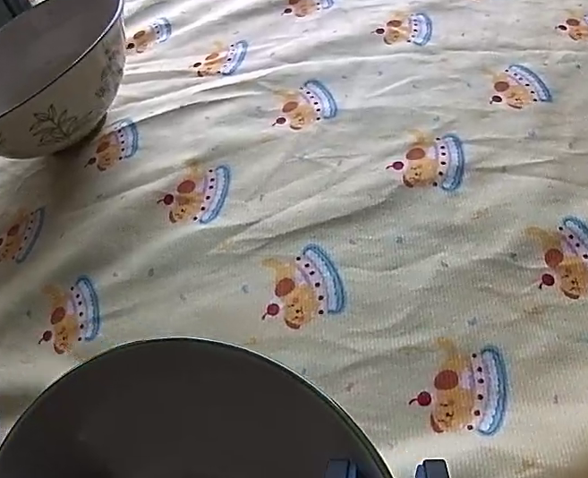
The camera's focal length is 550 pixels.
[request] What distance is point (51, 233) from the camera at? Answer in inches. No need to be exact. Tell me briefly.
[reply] Point (51, 233) is at a depth of 12 inches.
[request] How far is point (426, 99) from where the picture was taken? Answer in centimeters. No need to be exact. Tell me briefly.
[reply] In camera coordinates, point (426, 99) has a depth of 29 centimeters.
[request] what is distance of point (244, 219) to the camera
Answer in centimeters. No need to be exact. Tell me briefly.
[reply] In this image, the depth of point (244, 219) is roughly 27 centimeters.
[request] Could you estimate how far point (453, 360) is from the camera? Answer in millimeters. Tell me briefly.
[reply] From the lens, point (453, 360) is about 205 millimeters away.
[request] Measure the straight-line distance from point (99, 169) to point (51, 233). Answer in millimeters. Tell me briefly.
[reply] Point (99, 169) and point (51, 233) are 47 millimeters apart.
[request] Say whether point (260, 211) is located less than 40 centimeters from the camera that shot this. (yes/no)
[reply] yes
